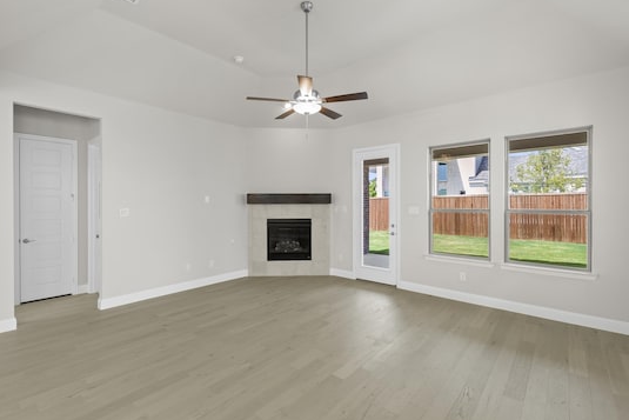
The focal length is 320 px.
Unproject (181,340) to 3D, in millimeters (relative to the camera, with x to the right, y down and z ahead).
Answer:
(-1419, 1385, 3361)

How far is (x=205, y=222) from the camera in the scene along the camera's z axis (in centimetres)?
567

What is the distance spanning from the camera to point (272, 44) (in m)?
3.95

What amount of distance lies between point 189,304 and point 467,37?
4.96 meters

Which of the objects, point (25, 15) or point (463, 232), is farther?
point (463, 232)

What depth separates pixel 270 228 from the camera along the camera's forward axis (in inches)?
254

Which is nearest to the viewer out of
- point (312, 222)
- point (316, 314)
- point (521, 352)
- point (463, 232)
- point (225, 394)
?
point (225, 394)

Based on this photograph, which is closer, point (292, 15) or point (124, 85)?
point (292, 15)

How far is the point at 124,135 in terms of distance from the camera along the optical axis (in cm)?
454

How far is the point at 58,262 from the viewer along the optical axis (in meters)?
4.83

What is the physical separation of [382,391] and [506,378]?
109 cm

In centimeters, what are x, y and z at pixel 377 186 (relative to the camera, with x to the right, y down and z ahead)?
(113, -43, 587)

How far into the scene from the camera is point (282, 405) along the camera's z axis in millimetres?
2300

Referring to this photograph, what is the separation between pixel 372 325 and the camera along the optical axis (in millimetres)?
3847

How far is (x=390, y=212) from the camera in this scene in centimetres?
567

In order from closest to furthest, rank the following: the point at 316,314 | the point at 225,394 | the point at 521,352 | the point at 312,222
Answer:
the point at 225,394 → the point at 521,352 → the point at 316,314 → the point at 312,222

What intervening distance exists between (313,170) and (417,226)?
2320 mm

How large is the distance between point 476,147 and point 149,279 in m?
5.32

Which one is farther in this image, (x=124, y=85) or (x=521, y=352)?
(x=124, y=85)

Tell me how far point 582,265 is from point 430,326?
2.04 m

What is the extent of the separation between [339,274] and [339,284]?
1.88 ft

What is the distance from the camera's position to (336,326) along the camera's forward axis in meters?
3.79

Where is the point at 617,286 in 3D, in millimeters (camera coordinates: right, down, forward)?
(3353, 846, 3741)
